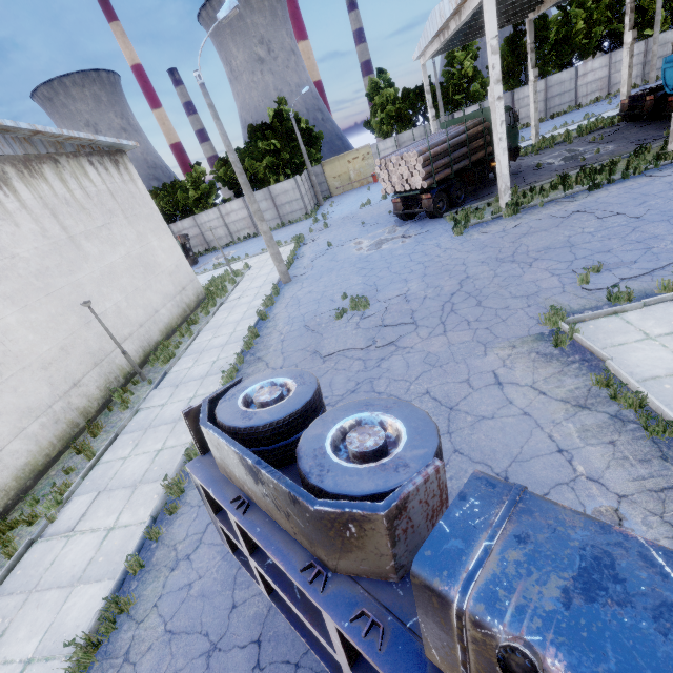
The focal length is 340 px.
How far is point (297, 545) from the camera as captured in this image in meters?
2.88

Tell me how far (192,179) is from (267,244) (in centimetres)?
2330

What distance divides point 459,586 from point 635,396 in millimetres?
5781

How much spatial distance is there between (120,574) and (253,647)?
9.64 feet

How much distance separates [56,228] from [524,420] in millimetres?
15017

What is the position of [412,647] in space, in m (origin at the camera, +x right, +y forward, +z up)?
(0.47, 2.08, -1.92)

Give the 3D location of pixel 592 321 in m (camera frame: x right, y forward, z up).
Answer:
(5.53, 7.26, 0.33)

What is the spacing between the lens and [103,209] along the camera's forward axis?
13.8 metres

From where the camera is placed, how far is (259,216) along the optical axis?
15.4 m

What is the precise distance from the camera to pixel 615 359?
6.21m

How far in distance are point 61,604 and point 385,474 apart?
6.90 metres

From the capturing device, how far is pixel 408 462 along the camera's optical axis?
103 inches

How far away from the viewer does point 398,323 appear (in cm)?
985

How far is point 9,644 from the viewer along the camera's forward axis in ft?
17.7

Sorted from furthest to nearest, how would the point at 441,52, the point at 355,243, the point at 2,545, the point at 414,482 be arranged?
1. the point at 441,52
2. the point at 355,243
3. the point at 2,545
4. the point at 414,482

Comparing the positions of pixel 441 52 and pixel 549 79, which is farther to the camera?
pixel 549 79

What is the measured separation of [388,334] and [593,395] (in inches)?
192

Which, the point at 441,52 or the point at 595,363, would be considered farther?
the point at 441,52

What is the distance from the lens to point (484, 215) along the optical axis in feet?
49.8

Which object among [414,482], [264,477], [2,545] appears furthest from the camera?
[2,545]

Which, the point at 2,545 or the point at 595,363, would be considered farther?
the point at 2,545

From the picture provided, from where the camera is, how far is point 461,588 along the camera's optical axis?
1.52 meters

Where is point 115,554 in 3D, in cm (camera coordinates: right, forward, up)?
(-409, 621, -403)
